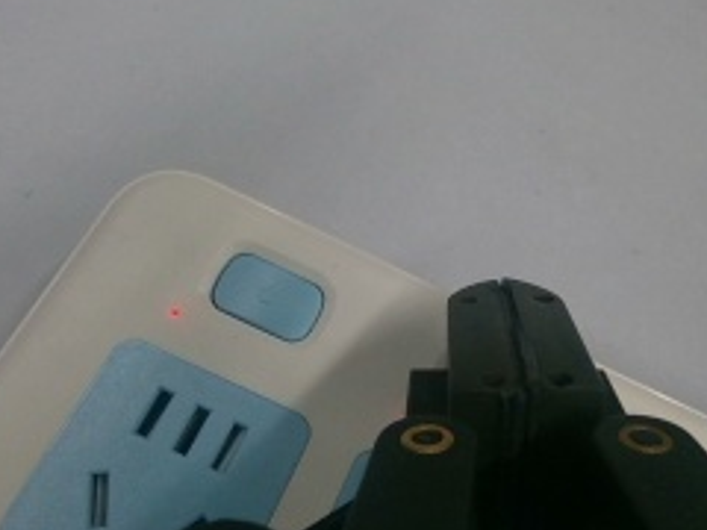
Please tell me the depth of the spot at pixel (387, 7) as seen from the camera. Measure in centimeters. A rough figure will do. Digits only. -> 18
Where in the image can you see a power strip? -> (39, 428)
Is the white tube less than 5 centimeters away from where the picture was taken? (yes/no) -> not in view
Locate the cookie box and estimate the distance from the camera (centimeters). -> not visible
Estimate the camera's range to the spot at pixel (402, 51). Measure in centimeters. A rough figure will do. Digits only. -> 17
